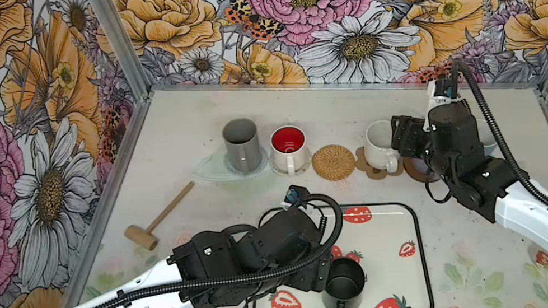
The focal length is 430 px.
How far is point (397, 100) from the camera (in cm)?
122.1
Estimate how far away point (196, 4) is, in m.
1.085
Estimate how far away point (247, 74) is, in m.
1.260
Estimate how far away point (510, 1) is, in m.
1.079
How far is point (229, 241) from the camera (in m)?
0.529
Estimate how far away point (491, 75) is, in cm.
127.6
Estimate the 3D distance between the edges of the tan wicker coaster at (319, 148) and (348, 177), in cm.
10.8
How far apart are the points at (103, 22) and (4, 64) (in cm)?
35.1
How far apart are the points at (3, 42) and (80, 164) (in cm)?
32.8
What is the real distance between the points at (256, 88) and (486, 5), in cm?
67.9
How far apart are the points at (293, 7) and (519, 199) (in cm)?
74.7
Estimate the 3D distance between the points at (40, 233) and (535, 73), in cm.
131.7
